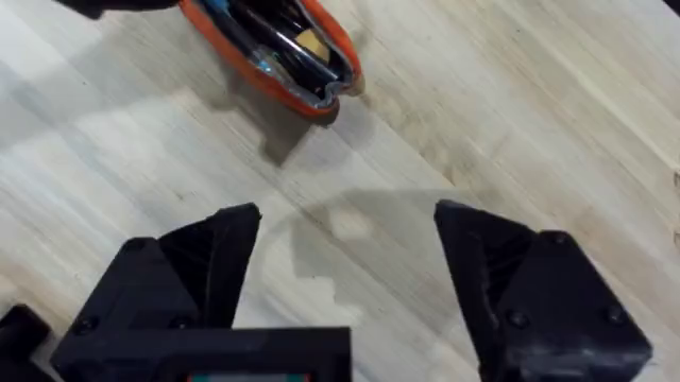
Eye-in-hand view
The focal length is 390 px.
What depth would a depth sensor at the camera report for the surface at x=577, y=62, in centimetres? 43.3 centimetres
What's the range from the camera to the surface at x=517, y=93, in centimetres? 43.2 centimetres
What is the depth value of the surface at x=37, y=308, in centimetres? 41.8 centimetres
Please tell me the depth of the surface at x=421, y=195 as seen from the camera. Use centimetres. 42.9 centimetres
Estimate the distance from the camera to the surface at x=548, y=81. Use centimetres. 43.3 centimetres
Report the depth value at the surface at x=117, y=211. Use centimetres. 42.0 centimetres
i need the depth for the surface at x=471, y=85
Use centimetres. 43.0 centimetres
